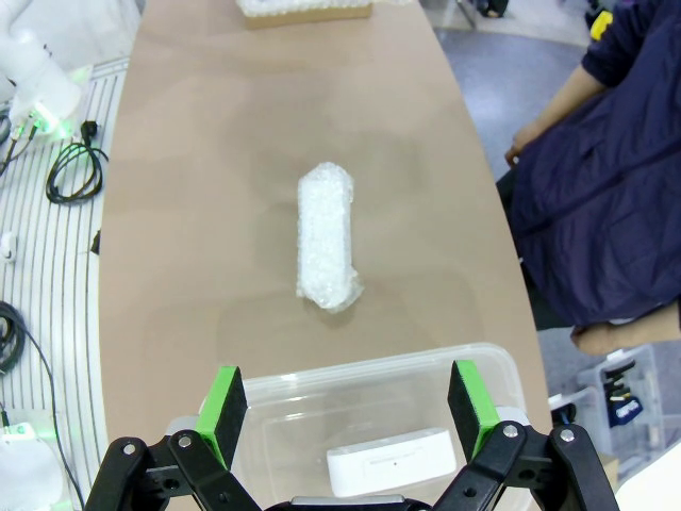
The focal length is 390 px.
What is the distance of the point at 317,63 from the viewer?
1.997 feet

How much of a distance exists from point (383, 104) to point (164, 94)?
1.229 ft

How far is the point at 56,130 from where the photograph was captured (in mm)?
694

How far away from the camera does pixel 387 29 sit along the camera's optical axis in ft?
2.122

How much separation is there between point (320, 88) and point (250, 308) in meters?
0.366

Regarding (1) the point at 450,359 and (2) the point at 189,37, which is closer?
(1) the point at 450,359

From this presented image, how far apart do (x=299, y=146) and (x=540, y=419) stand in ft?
1.696

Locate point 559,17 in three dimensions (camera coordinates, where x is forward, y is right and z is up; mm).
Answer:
(2122, 1610, 1806)

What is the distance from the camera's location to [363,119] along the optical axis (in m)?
0.574

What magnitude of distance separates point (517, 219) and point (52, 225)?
921mm

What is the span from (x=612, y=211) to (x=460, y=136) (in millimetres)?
263

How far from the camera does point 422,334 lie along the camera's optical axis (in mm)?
479

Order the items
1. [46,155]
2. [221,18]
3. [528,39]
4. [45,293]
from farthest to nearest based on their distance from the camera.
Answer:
[528,39]
[46,155]
[221,18]
[45,293]

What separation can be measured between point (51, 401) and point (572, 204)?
0.958 m

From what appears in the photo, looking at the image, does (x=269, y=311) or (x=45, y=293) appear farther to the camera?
(x=45, y=293)

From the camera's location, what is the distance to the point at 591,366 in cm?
133.6

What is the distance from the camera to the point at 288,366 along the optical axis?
46.1 cm

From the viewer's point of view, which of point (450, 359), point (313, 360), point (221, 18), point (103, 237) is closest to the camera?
point (450, 359)

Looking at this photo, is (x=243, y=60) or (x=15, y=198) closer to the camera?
(x=243, y=60)

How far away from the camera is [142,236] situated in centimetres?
50.3

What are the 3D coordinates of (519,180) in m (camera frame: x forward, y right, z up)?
(0.661, 0.334, 0.154)

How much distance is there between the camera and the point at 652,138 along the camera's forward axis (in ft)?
1.182

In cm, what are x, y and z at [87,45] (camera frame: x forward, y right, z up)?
(148.7, -131.5, 113.5)
